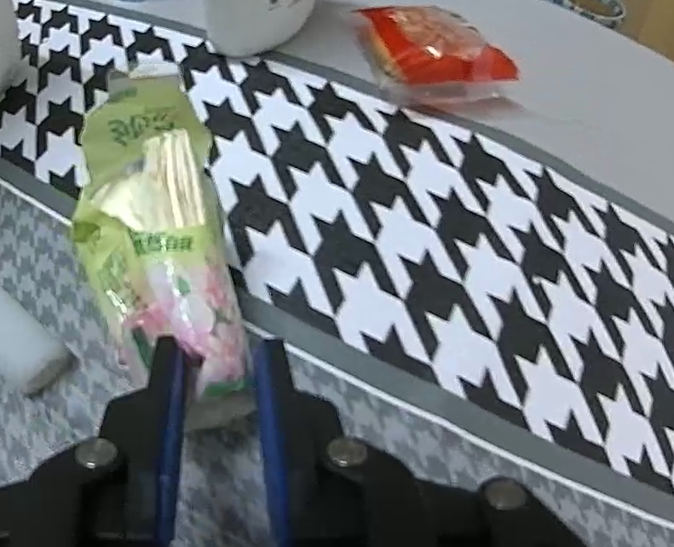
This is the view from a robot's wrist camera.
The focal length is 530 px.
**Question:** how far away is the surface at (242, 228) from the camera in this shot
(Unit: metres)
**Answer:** 0.193 m

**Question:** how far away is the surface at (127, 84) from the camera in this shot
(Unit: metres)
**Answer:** 0.117 m

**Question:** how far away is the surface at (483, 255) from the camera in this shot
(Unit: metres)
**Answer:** 0.197 m

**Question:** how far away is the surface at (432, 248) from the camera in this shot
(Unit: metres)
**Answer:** 0.197 m

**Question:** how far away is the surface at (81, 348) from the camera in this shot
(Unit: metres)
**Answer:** 0.161 m

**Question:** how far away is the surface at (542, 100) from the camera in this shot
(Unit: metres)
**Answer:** 0.250 m

